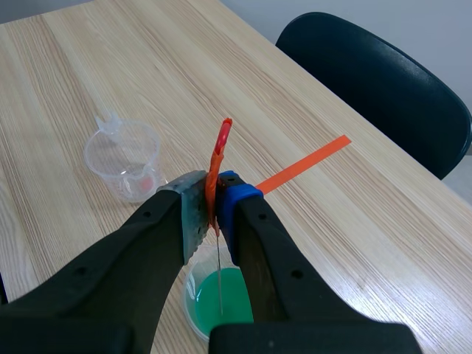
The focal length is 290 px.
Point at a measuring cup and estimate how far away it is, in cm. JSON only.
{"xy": [122, 151], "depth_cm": 46.4}
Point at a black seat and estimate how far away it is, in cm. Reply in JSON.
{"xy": [394, 92], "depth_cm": 52.2}
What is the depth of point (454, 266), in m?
0.388
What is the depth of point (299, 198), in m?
0.435
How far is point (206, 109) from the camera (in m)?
0.524
